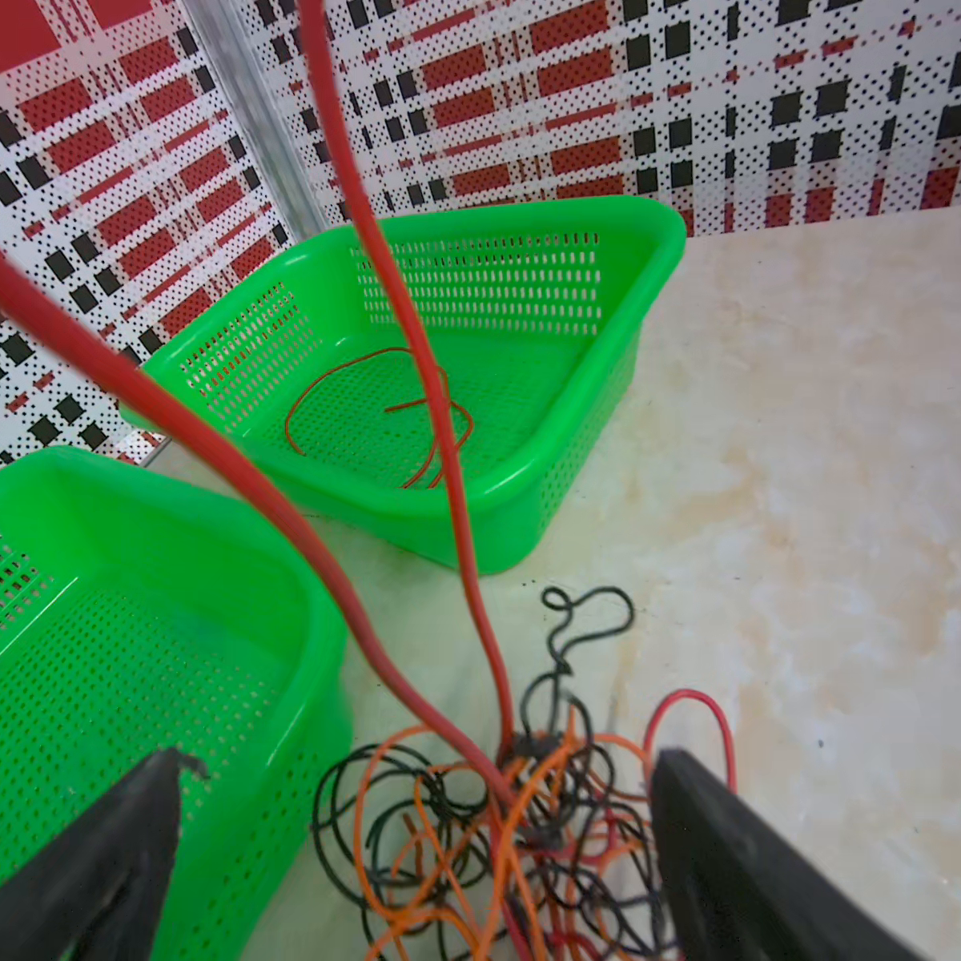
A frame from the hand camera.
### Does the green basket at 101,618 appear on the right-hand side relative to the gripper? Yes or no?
no

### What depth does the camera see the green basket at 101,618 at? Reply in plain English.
From the viewpoint of this photo, the green basket at 101,618 is 397 millimeters away.

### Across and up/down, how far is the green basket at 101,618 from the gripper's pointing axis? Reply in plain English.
The sideways and vertical offset from the gripper's axis to the green basket at 101,618 is 227 millimeters to the left and 179 millimeters down.

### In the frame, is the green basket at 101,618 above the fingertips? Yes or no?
Yes.

